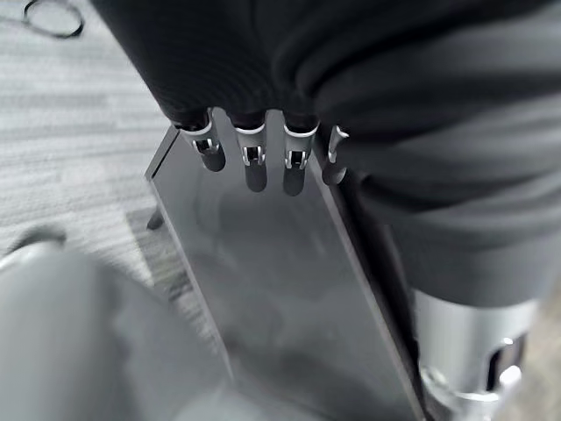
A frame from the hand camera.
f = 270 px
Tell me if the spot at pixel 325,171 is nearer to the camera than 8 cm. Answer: no
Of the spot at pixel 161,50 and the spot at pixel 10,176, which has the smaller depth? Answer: The spot at pixel 161,50 is nearer.
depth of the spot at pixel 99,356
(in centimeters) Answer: It's 12.1 cm away.
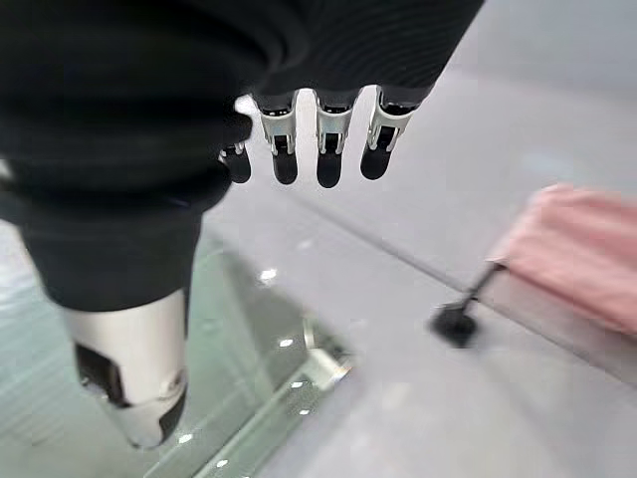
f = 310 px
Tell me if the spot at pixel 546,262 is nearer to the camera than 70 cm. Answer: yes
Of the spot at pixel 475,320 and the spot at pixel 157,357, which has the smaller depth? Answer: The spot at pixel 157,357 is nearer.
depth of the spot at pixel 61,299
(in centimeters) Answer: It's 6.0 cm away.
